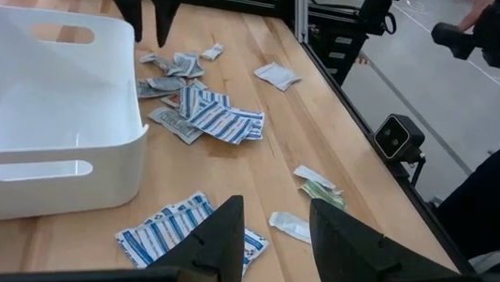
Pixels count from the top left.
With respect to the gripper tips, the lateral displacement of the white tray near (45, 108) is 22.6 cm to the left.
